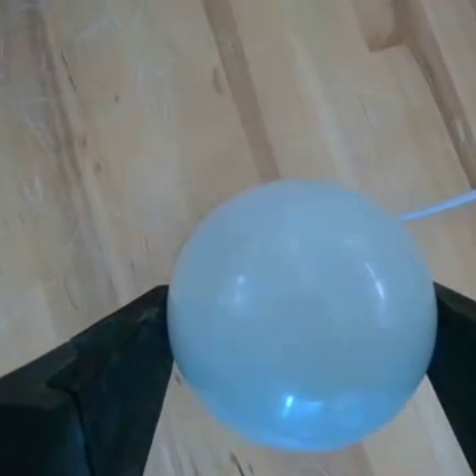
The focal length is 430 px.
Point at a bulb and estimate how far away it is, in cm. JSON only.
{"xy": [303, 311], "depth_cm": 8.4}
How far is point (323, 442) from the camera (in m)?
0.09
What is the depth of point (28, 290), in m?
0.23
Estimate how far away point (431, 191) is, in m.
0.25
